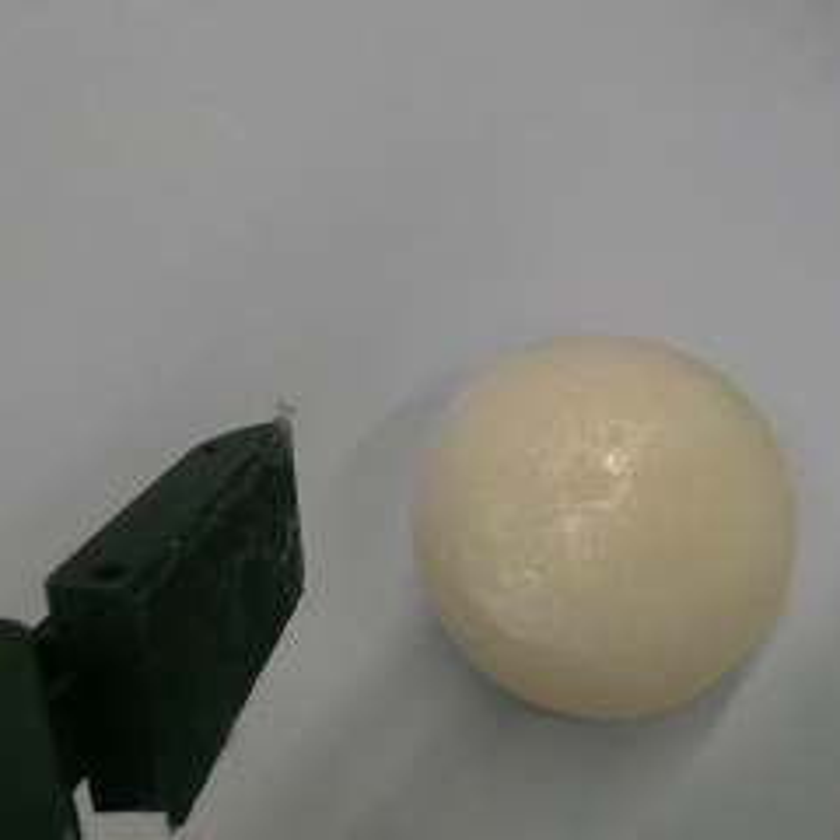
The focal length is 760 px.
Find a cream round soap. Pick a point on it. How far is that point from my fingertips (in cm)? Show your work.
Where the fingertips would meet: pixel (576, 470), depth ~ 11.4 cm
Cream round soap: pixel (607, 509), depth ~ 12.2 cm
Ahead = object depth - fingertip depth = 12.2 - 11.4 = 0.8 cm
Right of the fingertips ~ 0.6 cm
Down from the fingertips ~ 0.7 cm
Distance = sqrt(ahead**2 + right**2 + down**2) = sqrt(0.8**2 + 0.6**2 + 0.7**2) = 1.2 cm
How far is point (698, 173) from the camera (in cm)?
20.5
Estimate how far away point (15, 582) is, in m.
0.152
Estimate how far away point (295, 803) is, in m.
0.134
